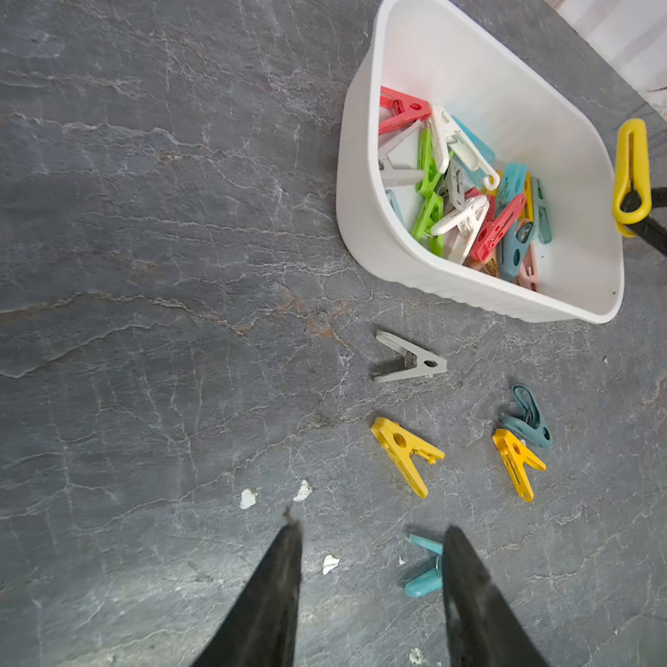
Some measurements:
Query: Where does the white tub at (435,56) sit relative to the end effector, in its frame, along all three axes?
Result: Move the gripper 4.6 cm right, 12.8 cm up and 23.9 cm forward.
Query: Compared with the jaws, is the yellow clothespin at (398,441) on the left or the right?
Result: Should be right.
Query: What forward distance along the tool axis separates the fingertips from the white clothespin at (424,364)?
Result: 14.7 cm in the pointing direction.
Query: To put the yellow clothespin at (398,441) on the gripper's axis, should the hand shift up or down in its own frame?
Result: In the tool frame, pointing straight at the yellow clothespin at (398,441) requires the gripper to move down.
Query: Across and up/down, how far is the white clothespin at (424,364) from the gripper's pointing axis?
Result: The alignment correction needed for the white clothespin at (424,364) in the end effector's frame is 3.7 cm right and 4.2 cm down.
